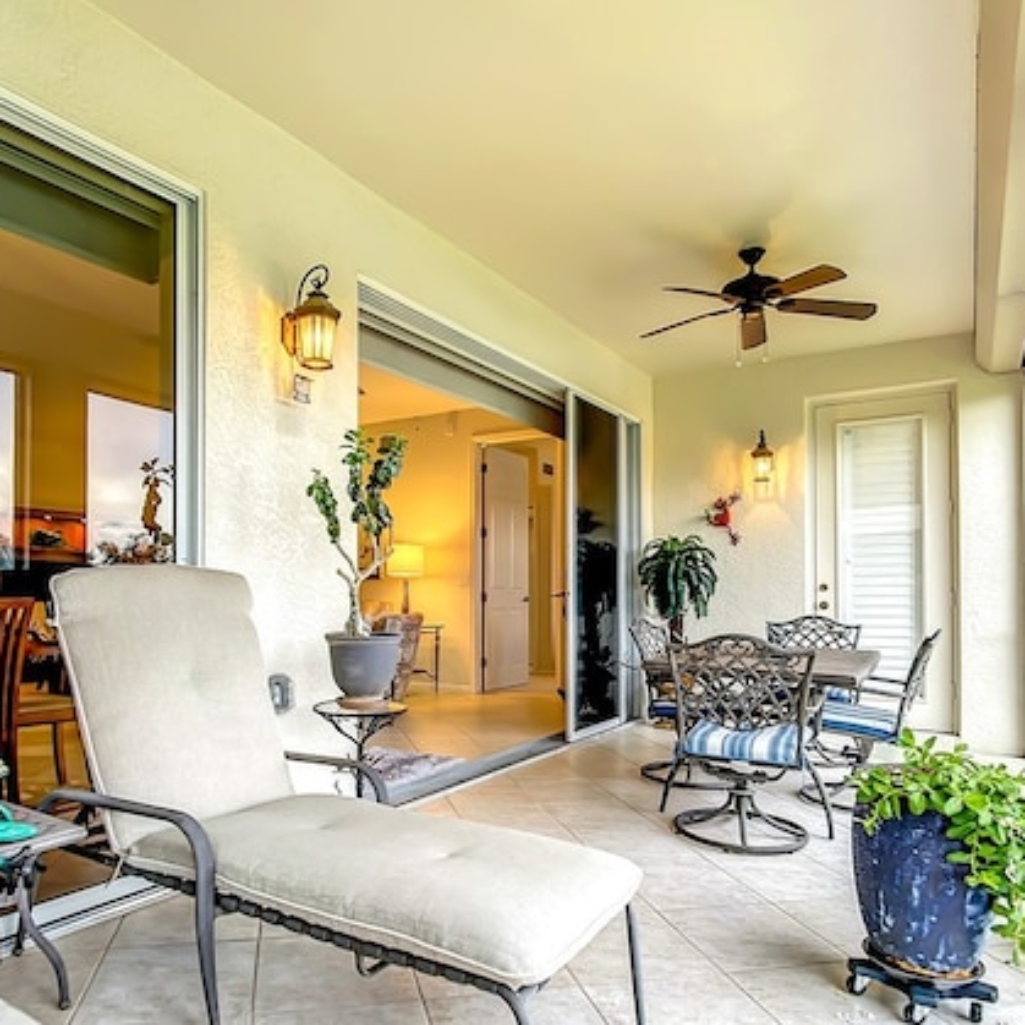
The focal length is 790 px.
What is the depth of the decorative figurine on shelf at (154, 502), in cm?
284.0
